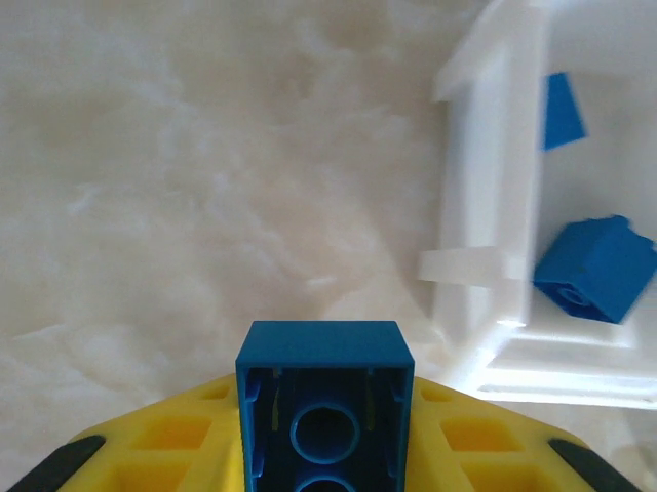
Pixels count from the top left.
Which is further off, the point at (403,90) or the point at (320,361)? Answer in a sentence. -> Of the pair the point at (403,90) and the point at (320,361), the one farther out is the point at (403,90).
From where this photo was taken, how far away is the blue lego at (324,357)? Answer in a sentence. -> The camera depth at the blue lego at (324,357) is 7.5 centimeters.
Where along the depth axis is the point at (231,130), counting from the camera? Answer in a sentence. -> The distance from the camera to the point at (231,130) comes out to 19.7 centimeters.
